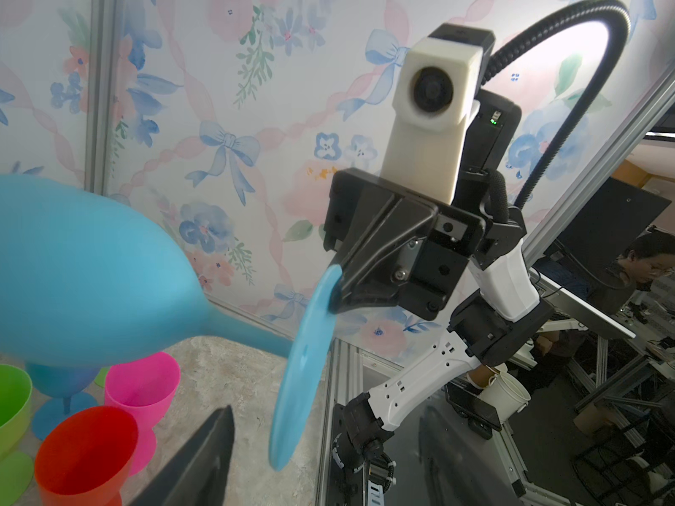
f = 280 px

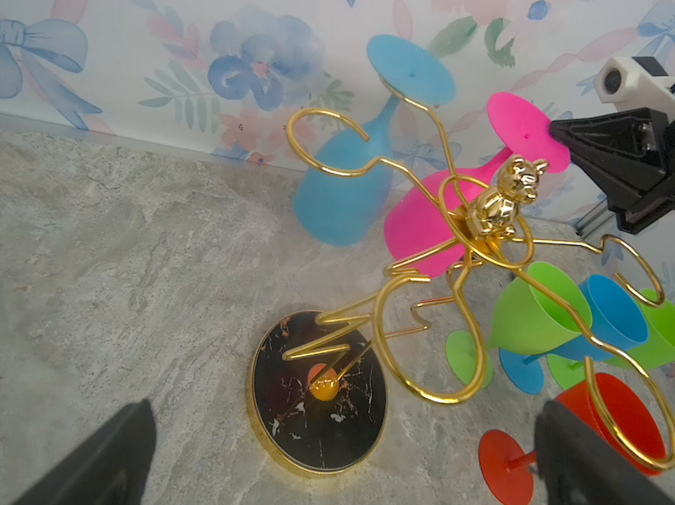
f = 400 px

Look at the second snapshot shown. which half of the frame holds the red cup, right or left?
right
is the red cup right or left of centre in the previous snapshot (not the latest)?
left
